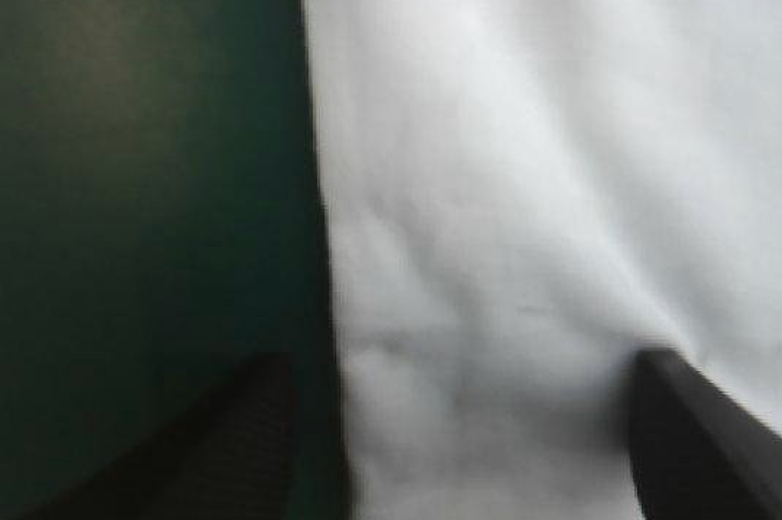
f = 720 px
### how do i move the hand so it points straight at the T-shirt at [613, 116], left/right and up/down
In m, please. Return JSON. Positive means left and down.
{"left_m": -0.021, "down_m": -0.047}

### my fingertips and the bare teal-green cover at [145, 116]: how far apart (m)? Return JSON.
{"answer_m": 0.067}

### How far back from the lens is the T-shirt at [613, 116] (m)? Return JSON.
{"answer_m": 0.106}

